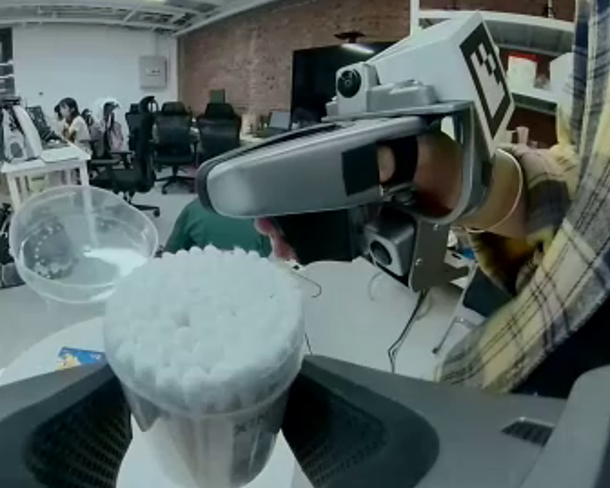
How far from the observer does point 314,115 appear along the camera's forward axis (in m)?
2.665

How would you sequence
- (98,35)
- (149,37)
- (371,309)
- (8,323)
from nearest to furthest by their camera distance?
1. (8,323)
2. (371,309)
3. (98,35)
4. (149,37)

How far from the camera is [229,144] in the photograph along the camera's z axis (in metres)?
2.834

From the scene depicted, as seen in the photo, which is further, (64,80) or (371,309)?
(64,80)

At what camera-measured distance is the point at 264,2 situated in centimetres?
279.8

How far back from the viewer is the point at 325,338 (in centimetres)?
151.9

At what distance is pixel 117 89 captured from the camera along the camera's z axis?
3.595 metres

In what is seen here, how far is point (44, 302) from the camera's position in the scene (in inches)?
44.15

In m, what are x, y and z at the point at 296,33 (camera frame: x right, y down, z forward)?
(0.071, -2.446, 2.795)

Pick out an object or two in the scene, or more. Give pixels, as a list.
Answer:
- cotton swab container [200,390]

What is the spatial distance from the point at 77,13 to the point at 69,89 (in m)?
1.302

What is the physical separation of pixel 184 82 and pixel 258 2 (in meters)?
2.246

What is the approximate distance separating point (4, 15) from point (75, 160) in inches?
146.43

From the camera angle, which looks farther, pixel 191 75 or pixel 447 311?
pixel 191 75

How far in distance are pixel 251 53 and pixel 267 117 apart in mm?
1046

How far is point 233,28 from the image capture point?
3278 mm

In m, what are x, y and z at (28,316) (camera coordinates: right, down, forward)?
(-1.487, 0.461, 0.989)

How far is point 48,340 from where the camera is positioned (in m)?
0.350
